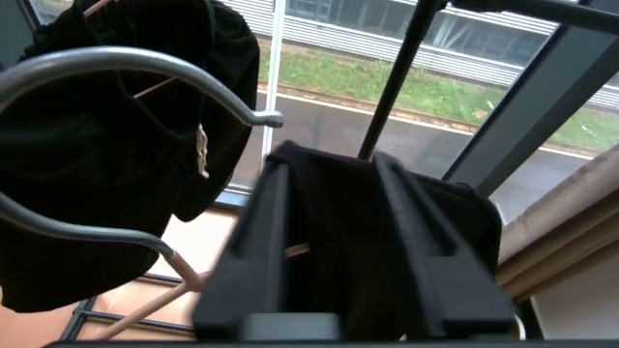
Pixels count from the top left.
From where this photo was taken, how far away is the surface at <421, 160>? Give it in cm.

130.4cm

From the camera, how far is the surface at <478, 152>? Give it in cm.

104.1cm

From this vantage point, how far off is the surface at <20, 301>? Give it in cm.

45.8cm

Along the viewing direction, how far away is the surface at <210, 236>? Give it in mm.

1395mm

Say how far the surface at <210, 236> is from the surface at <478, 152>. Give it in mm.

1120mm

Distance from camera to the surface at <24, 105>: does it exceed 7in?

Yes

